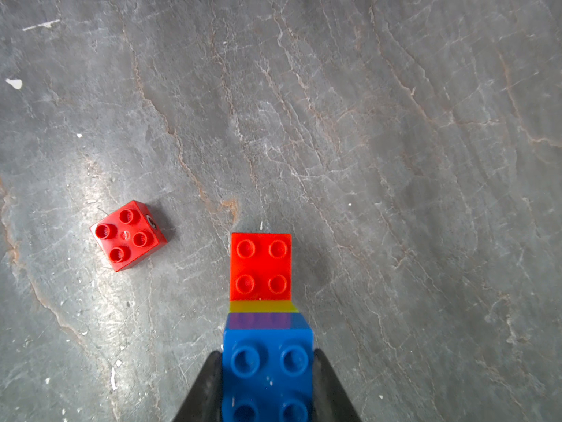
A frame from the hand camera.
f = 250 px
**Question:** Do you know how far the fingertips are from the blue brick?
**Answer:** 15 millimeters

